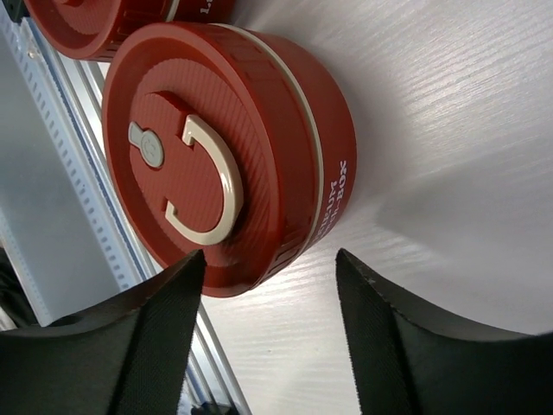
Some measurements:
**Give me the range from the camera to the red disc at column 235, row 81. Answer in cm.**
11.0 centimetres.

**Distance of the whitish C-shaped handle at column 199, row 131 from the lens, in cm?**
12.8 centimetres.

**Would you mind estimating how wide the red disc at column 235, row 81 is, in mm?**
123 millimetres.

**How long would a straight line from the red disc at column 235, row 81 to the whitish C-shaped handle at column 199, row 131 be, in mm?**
27 millimetres.

